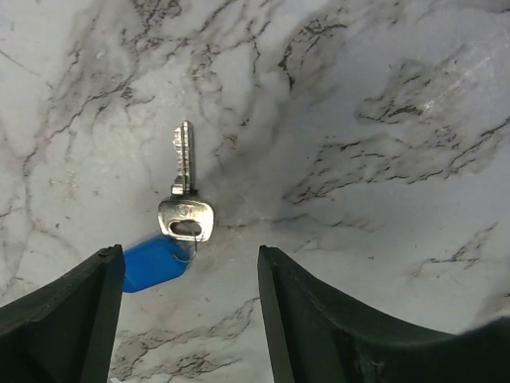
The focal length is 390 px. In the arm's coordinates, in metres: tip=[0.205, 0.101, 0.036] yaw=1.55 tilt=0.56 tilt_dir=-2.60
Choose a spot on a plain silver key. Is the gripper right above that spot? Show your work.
Plain silver key: pixel (185, 217)
Going straight down, the gripper lands at: (209, 230)
Offset right in the picture ≈ -0.011 m
Offset up in the picture ≈ 0.005 m
Picture right, in the arm's axes = (cos(yaw), sin(yaw)) = (cos(1.55), sin(1.55)) = (0.021, 1.000)
Picture up, in the arm's axes = (-sin(yaw), cos(yaw)) = (-1.000, 0.021)
Move = offset right × picture right + offset up × picture up = -0.011 × (0.021, 1.000) + 0.005 × (-1.000, 0.021) = (-0.005, -0.011) m
New position = tip + move = (0.205, 0.101) + (-0.005, -0.011) = (0.200, 0.090) m
Length of the move = √((-0.005)² + (-0.011)²) = 0.012 m
Lined up (within 0.02 m)? 0.012 < 0.02, so yes
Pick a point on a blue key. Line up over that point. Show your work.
Blue key: pixel (158, 259)
Going straight down, the gripper lands at: (209, 230)
Offset right in the picture ≈ -0.023 m
Offset up in the picture ≈ -0.015 m
Picture right, in the arm's axes = (cos(yaw), sin(yaw)) = (cos(1.55), sin(1.55)) = (0.021, 1.000)
Picture up, in the arm's axes = (-sin(yaw), cos(yaw)) = (-1.000, 0.021)
Move = offset right × picture right + offset up × picture up = -0.023 × (0.021, 1.000) + (-0.015) × (-1.000, 0.021) = (0.015, -0.023) m
New position = tip + move = (0.205, 0.101) + (0.015, -0.023) = (0.220, 0.078) m
Length of the move = √(0.015² + (-0.023)²) = 0.027 m
Already lined up (within 0.02 m)? 0.027 ≥ 0.02, so no
